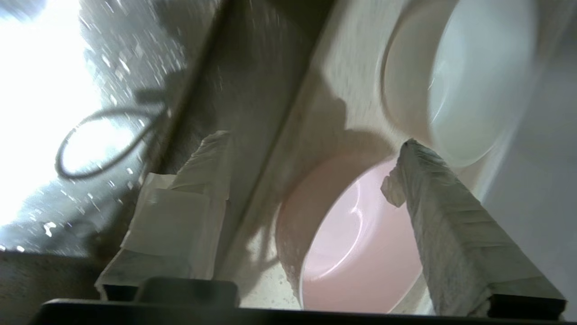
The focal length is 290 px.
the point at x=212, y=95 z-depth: 0.291 m.
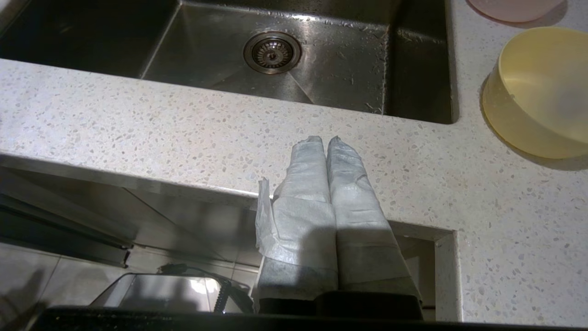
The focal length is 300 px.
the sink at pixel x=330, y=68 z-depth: 0.548 m.
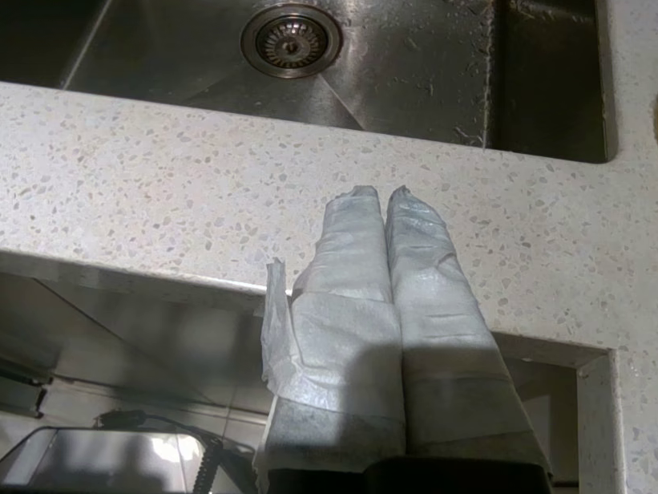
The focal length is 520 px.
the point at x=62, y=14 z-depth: 0.521 m.
